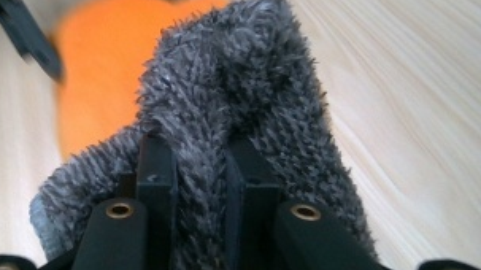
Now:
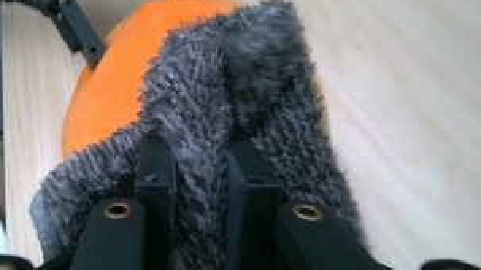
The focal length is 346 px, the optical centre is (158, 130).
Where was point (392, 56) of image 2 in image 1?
[383, 77]
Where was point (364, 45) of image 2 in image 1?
[354, 65]
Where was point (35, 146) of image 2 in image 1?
[8, 172]
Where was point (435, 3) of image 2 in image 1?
[422, 23]
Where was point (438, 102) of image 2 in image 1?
[431, 127]
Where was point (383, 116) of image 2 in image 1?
[377, 142]
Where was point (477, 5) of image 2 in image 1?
[461, 27]
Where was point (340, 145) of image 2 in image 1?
hidden
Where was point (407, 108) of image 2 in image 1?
[400, 134]
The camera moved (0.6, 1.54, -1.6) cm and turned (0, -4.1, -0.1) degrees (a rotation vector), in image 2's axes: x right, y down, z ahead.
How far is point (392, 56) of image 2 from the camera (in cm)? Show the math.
In image 1: (383, 77)
Lens distortion: small
With the camera's turn undone = (383, 77) rotated by (0, 4.1, 0.1) degrees = (420, 75)
Shift in x = 420 - 392 = 28 px
Pixels from centre = 420 - 158 = 262 px
Depth = (focal length · move right - pixels from centre · move ahead) / shift = (346 · 0.6 - 262 · (-1.6)) / 28 = (207.6 - (-419.2)) / 28 = 626.8 / 28 = 22.4 cm
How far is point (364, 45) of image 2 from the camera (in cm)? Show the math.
In image 1: (354, 65)
Lens distortion: small
With the camera's turn undone = (354, 65) rotated by (0, 4.1, 0.1) degrees = (388, 62)
Shift in x = 388 - 364 = 24 px
Pixels from centre = 388 - 158 = 230 px
Depth = (focal length · move right - pixels from centre · move ahead) / shift = (346 · 0.6 - 230 · (-1.6)) / 24 = (207.6 - (-368)) / 24 = 575.6 / 24 = 24.0 cm
